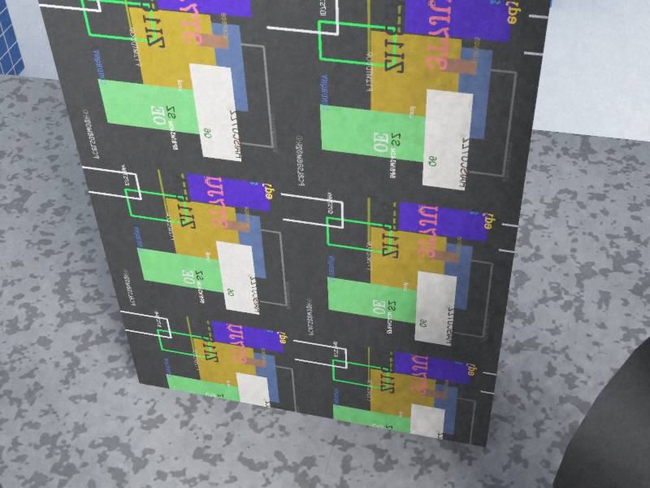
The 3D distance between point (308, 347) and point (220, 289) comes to 54 mm.
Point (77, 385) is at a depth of 522 mm.
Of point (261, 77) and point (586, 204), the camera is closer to point (261, 77).
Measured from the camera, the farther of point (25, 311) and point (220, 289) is point (25, 311).
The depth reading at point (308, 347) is 463 mm.
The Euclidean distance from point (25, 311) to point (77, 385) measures 73 mm.
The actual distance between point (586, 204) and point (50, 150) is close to 389 mm.
